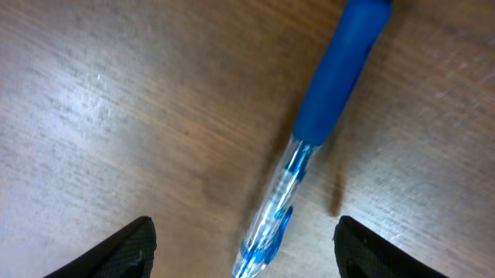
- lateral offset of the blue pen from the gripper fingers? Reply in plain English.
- Lining my fingers up with the blue pen takes a sideways move of 3.0 centimeters right.
